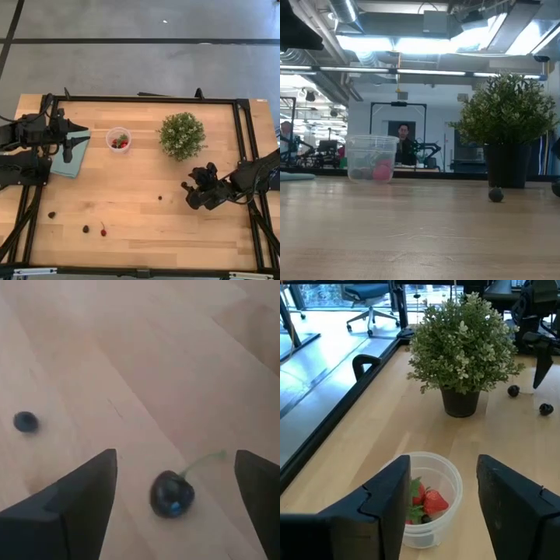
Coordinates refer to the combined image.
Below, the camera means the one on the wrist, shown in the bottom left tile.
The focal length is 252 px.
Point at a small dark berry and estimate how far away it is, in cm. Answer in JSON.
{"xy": [25, 420], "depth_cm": 19.1}
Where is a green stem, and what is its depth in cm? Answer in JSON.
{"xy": [201, 460], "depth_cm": 17.2}
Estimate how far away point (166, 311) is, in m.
0.25
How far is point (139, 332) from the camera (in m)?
0.24
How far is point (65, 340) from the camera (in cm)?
24.4
